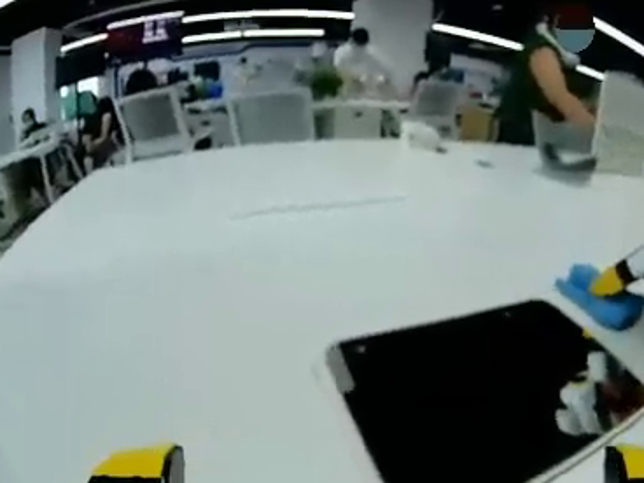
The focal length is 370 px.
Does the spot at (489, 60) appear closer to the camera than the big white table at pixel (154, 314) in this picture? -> No.
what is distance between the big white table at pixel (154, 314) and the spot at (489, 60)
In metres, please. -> ~6.126 metres.
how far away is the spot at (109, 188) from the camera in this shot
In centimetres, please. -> ~79.6 centimetres.
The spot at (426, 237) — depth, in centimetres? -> ~46.8 centimetres.
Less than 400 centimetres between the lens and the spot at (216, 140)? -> Yes.
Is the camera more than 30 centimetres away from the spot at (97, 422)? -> No.
